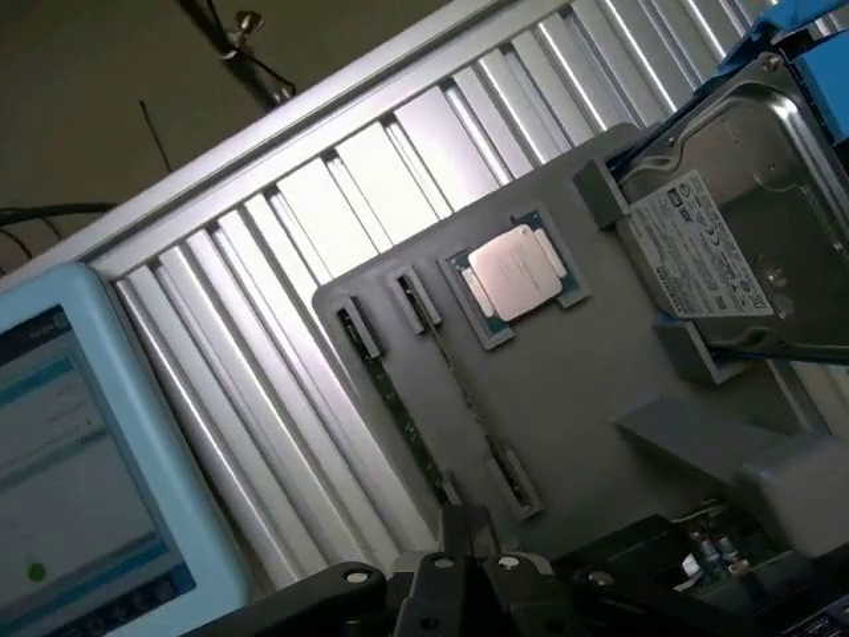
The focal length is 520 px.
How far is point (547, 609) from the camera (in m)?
0.087
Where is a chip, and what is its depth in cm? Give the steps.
Location: (518, 272)
Edge pixels: (499, 235), (538, 306)
Apparent size = sqrt((538 - 499)**2 + (306 - 235)**2) = 81 px
Actual size ~ 4.3 cm
Depth = focal length * actual size / apparent size = 520 * 4.3 / 81 = 27.6 cm
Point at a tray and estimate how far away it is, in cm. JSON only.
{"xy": [571, 385], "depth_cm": 29.0}
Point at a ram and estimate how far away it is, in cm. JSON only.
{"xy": [399, 410], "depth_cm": 27.9}
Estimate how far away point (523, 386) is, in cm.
29.1
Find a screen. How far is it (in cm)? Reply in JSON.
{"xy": [80, 439], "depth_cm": 27.1}
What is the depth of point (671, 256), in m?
0.241
